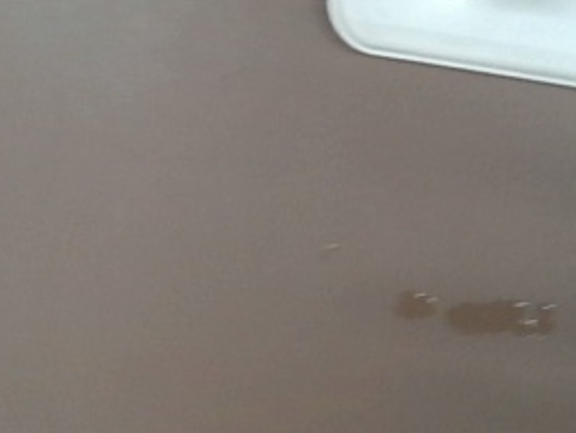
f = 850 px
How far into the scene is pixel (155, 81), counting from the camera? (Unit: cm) 56.1 centimetres
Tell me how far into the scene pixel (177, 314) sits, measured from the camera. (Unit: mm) 589 millimetres
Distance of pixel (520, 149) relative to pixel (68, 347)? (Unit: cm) 34.1 centimetres
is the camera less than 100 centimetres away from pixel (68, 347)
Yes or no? Yes
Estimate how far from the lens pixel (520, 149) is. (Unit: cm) 56.2 centimetres
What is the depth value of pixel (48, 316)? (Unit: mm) 591 millimetres
